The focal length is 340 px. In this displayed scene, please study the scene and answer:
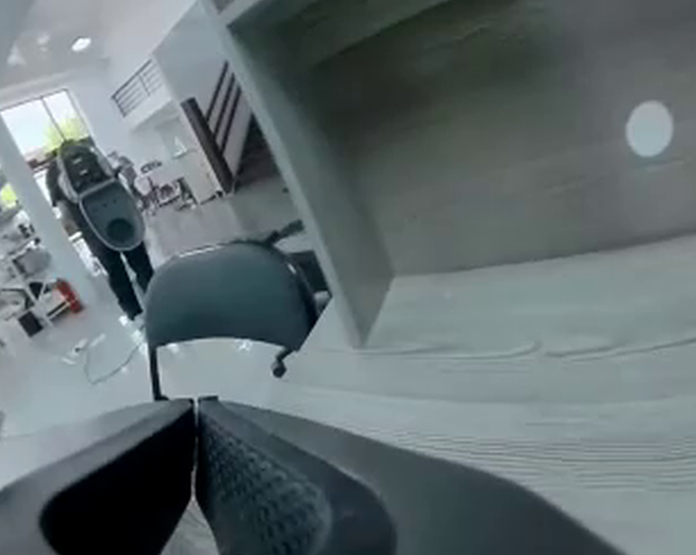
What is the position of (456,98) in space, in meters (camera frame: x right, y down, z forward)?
(0.116, -0.168, 0.331)

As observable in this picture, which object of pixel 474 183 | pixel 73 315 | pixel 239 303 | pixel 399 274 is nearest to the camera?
pixel 474 183

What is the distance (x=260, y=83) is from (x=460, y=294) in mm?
297

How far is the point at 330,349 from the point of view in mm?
386

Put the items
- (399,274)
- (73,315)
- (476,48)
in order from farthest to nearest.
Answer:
(73,315), (399,274), (476,48)

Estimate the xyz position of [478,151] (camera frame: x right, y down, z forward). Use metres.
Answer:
(0.139, -0.122, 0.357)

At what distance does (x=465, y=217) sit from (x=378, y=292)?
0.127 metres

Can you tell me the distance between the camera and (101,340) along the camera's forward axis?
214.2cm

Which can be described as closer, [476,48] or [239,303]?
[476,48]

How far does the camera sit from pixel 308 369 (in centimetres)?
36.7

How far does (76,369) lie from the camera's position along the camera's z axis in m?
1.862

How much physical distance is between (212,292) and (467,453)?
49.1 centimetres

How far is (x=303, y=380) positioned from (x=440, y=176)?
257 mm

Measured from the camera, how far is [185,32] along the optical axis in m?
3.444

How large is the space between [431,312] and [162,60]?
14.387ft

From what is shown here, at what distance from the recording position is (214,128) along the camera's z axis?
3805mm

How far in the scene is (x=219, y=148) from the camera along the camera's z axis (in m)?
3.797

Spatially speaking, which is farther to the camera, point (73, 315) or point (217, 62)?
point (217, 62)

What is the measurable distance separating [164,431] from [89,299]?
3.646m

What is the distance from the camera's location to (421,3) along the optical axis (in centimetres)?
27.4

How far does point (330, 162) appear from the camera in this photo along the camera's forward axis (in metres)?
0.341

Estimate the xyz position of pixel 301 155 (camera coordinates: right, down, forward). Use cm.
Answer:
(-3.6, -10.5, 28.9)

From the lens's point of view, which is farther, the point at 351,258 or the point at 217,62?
the point at 217,62
